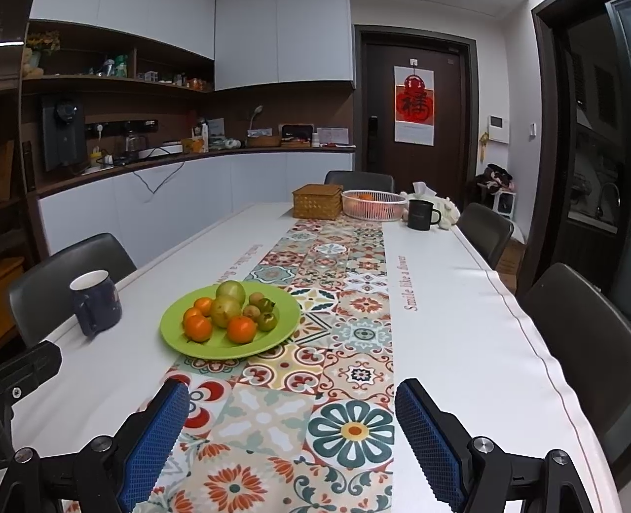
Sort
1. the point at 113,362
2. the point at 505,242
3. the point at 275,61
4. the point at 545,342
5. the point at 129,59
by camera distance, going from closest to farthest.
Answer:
the point at 113,362, the point at 545,342, the point at 505,242, the point at 129,59, the point at 275,61

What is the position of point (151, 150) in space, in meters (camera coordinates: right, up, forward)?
(-0.831, 0.581, 1.351)

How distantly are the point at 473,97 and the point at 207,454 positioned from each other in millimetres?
2622

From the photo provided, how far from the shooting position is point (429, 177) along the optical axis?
240.3 centimetres

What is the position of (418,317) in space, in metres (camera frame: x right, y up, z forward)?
(0.177, -0.100, 0.491)

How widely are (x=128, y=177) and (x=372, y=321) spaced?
1240 millimetres

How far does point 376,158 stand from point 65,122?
2224 mm

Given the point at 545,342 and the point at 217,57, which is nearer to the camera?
the point at 545,342

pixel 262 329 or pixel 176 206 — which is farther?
pixel 176 206

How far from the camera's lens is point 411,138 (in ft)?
7.61

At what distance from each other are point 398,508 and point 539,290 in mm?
531

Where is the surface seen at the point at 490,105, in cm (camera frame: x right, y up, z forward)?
(138.9, 123.7, 191.5)

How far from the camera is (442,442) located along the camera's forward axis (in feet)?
0.24

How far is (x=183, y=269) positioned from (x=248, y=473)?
53.5cm

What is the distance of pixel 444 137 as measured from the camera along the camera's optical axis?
2257 mm

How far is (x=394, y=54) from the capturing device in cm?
208.7

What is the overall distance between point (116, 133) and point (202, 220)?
801 mm

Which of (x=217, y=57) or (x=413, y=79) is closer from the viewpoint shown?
(x=217, y=57)

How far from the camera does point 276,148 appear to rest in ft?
6.92

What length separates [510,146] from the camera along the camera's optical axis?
193.1 centimetres

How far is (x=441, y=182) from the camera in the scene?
2394 millimetres

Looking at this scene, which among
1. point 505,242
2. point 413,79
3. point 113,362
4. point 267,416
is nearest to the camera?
point 267,416

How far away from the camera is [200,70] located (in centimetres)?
201.1
